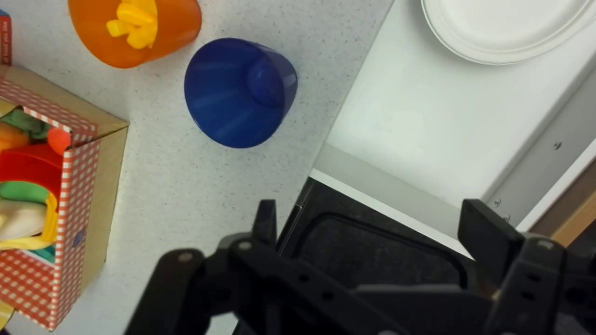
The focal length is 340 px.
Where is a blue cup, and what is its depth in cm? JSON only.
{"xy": [240, 79], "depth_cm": 30.7}
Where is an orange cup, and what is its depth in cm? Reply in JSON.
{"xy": [179, 36], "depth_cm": 27.4}
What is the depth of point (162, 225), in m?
0.416
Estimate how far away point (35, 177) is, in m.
0.329
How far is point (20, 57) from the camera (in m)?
0.374
